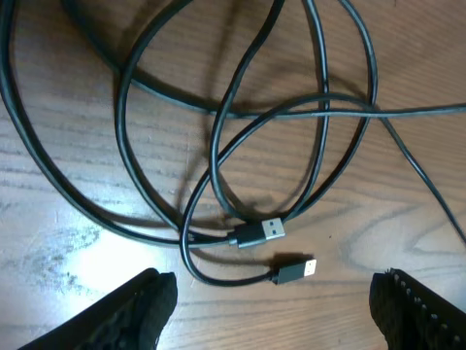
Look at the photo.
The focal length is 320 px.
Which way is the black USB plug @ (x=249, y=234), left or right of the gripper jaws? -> left
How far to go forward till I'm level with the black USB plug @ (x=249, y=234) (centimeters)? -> roughly 9 cm
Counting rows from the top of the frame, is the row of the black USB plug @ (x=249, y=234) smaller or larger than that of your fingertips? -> smaller
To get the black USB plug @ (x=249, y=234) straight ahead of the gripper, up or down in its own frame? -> down
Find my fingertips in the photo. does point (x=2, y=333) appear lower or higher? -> lower
